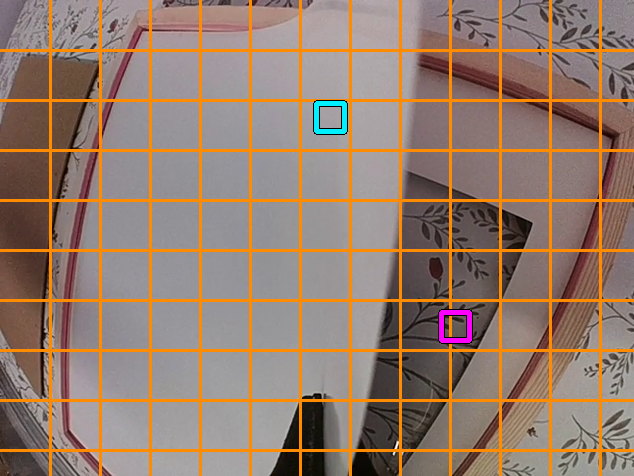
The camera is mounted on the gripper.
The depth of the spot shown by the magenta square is 144 mm.
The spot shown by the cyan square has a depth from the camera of 155 mm.
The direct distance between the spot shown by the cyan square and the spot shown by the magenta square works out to 115 mm.
